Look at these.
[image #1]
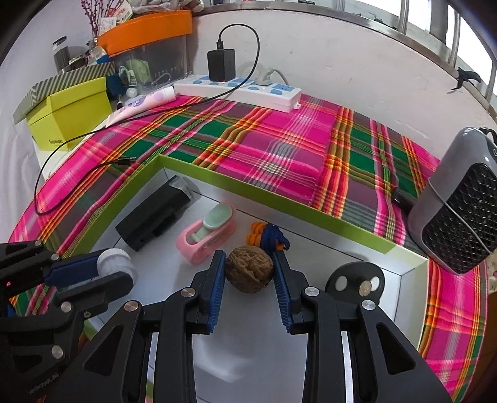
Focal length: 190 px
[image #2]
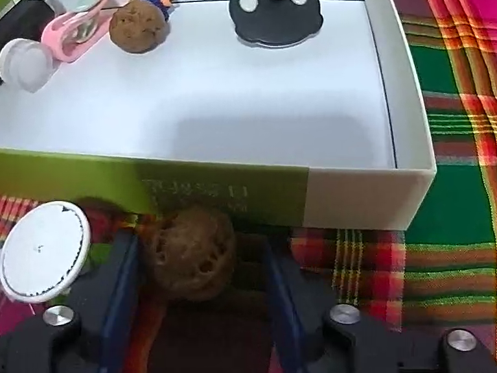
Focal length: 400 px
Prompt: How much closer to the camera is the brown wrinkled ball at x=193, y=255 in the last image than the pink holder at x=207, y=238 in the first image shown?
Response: 2.0 cm.

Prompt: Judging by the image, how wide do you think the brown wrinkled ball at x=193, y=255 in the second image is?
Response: About 2.6 cm.

